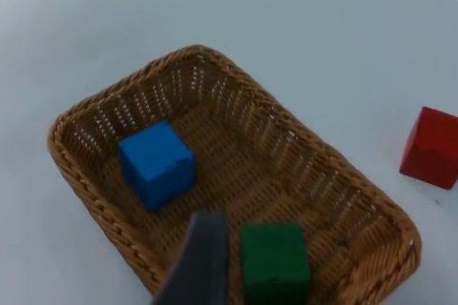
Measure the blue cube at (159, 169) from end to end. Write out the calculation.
Physical size ≈ 6.8 cm
Opposite edges: (138, 133), (176, 196)
Size in the image = sqrt((176 - 138)^2 + (196 - 133)^2) = 74 px
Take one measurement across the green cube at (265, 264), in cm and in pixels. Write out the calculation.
Physical size ≈ 5.0 cm
Opposite edges: (241, 264), (308, 264)
Size in the image = 308 - 241 = 67 px
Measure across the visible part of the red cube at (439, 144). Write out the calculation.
Physical size ≈ 6.5 cm
Opposite edges: (427, 181), (450, 115)
Size in the image = sqrt((450 - 427)^2 + (181 - 115)^2) = 70 px
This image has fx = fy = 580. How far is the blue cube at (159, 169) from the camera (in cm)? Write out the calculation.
Depth = focal length * physical size / size in the image = 580 * 6.8 / 74 = 53.3 cm
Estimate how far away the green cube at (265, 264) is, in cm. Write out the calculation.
Depth = focal length * physical size / size in the image = 580 * 5.0 / 67 = 43.3 cm
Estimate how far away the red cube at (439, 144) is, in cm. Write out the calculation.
Depth = focal length * physical size / size in the image = 580 * 6.5 / 70 = 53.9 cm
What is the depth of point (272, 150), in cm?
54.4
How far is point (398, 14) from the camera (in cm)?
70.7
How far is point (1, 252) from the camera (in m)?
0.516
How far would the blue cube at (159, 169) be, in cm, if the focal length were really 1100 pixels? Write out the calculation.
Depth = focal length * physical size / size in the image = 1100 * 6.8 / 74 = 101.1 cm
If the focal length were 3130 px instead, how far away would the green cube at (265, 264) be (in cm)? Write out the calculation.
Depth = focal length * physical size / size in the image = 3130 * 5.0 / 67 = 233.6 cm
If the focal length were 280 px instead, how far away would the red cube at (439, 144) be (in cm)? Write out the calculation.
Depth = focal length * physical size / size in the image = 280 * 6.5 / 70 = 26.0 cm
